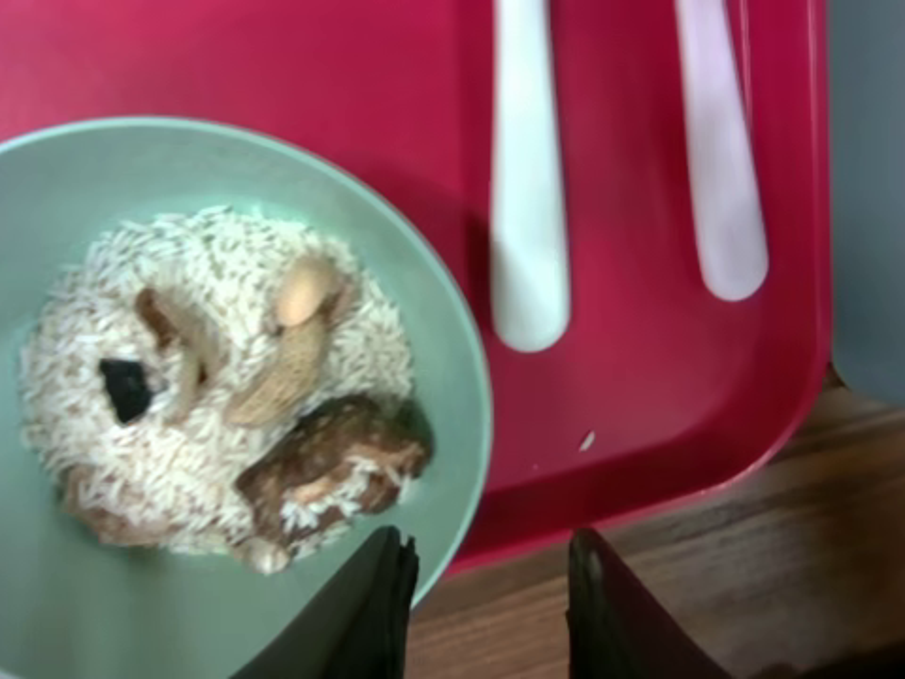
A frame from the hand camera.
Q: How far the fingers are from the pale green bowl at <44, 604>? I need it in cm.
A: 10.6 cm
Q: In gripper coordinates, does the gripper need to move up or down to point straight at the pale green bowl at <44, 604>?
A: down
